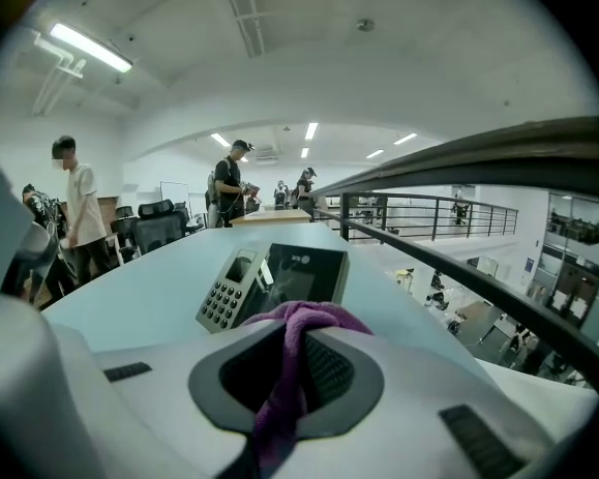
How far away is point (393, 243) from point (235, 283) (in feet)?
1.454

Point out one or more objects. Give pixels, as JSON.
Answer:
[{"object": "cloth", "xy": [286, 389]}]

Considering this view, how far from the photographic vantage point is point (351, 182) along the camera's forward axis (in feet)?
2.258

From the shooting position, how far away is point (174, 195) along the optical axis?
341.8 centimetres

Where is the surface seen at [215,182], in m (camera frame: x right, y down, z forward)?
(-0.999, -0.693, 1.666)

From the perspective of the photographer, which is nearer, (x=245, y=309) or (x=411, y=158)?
(x=245, y=309)

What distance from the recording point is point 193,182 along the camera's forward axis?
14.181 ft

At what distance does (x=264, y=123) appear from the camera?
6.613ft

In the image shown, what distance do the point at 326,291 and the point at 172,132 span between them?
129.33 inches

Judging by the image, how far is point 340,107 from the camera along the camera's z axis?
1.916 meters

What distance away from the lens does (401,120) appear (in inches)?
78.24

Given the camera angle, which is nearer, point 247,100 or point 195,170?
point 247,100

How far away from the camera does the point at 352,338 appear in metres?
0.076

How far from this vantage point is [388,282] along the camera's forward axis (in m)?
0.277

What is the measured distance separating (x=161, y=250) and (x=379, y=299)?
0.758m

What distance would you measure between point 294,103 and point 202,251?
8.118 feet

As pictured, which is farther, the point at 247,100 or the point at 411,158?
the point at 247,100

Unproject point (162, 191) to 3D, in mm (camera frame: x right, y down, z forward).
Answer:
(-3372, -1215, 2990)
